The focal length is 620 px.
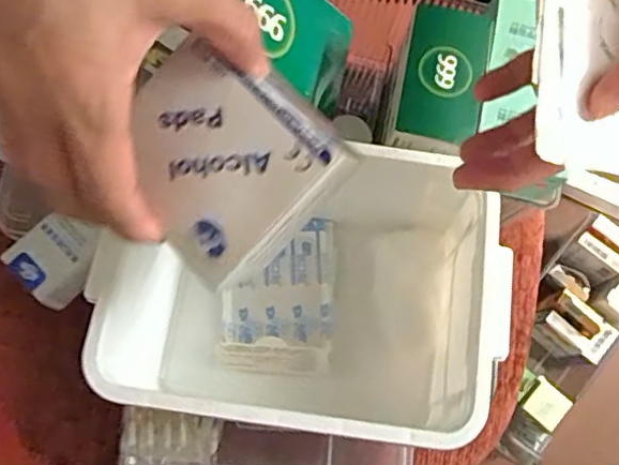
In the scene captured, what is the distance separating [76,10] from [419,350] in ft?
1.08

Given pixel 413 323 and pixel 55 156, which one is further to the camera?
pixel 413 323

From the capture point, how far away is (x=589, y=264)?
893mm

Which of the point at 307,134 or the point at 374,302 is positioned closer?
the point at 307,134

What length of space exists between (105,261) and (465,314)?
20.7 cm

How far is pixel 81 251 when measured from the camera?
44.9 centimetres

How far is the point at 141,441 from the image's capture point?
0.45m

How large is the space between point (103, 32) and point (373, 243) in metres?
0.29

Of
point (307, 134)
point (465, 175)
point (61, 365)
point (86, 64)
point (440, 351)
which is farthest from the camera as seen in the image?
point (61, 365)

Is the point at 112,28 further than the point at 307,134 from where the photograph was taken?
No

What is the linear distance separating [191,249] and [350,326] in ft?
0.71

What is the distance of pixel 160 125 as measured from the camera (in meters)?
0.27

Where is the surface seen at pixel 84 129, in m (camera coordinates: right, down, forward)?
(-0.078, -0.036, 0.220)

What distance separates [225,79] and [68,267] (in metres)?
0.25

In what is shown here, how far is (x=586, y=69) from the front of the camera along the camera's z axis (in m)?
0.23

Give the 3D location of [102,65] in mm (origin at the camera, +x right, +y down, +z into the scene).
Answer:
(-70, -57, 214)

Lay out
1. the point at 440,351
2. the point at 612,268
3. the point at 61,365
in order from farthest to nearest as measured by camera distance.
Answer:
the point at 612,268 → the point at 61,365 → the point at 440,351

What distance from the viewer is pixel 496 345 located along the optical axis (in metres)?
0.33

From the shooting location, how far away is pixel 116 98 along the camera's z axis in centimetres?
22.0

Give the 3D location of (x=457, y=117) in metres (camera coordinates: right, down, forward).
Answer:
(0.094, -0.073, 0.388)

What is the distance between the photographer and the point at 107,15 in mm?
212

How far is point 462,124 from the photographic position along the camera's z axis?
38.6 centimetres

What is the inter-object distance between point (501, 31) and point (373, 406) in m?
0.27
